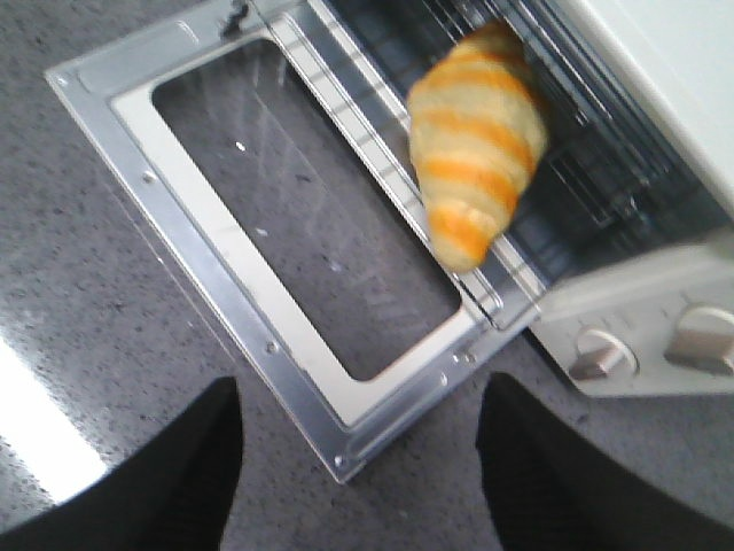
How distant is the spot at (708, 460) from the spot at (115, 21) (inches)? 20.4 inches
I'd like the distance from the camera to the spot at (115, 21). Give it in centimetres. 37.1 centimetres
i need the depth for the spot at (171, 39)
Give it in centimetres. 34.1 centimetres
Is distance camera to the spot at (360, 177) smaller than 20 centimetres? no
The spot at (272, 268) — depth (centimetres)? 35.5 centimetres
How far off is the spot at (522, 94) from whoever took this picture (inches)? 11.4 inches
